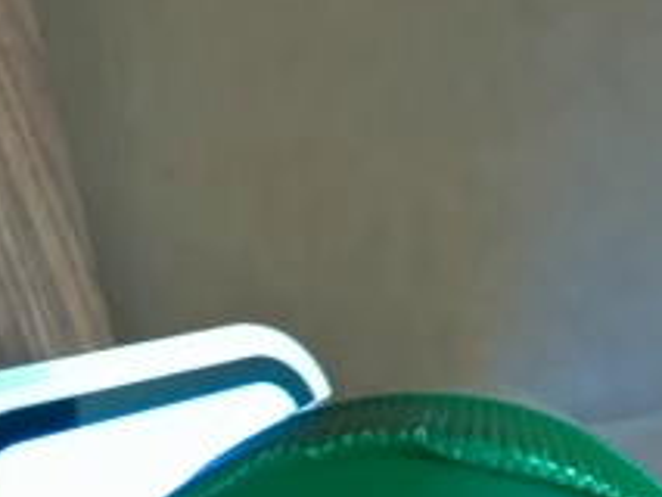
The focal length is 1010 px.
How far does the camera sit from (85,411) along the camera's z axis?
20.0 centimetres

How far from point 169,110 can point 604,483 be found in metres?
0.266

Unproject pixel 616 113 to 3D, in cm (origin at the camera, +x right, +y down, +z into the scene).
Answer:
(7.3, -3.4, 25.1)

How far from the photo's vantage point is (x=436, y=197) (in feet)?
0.912

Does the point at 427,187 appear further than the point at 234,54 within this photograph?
No

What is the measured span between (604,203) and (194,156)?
0.131m

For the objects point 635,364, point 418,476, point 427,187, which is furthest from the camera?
point 427,187

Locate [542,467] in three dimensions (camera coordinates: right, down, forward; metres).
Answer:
(0.017, 0.017, 0.077)

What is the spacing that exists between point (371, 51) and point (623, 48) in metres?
0.072

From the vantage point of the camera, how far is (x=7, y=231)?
0.953ft

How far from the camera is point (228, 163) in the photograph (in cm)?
31.4

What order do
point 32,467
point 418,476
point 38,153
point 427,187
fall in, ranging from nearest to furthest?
point 418,476, point 32,467, point 427,187, point 38,153

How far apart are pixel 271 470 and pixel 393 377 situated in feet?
0.690

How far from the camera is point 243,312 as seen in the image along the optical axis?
31.3cm

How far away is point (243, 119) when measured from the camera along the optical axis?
0.310m

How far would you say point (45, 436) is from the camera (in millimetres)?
193

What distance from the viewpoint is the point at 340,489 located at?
3.10 inches

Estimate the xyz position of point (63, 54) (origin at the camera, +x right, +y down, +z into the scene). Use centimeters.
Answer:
(-8.2, -6.0, 32.9)

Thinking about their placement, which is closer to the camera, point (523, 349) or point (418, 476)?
point (418, 476)

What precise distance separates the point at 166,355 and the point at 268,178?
101 mm

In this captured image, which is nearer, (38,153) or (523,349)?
(523,349)

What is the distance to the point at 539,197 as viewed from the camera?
10.34 inches

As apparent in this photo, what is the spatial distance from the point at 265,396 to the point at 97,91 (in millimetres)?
149
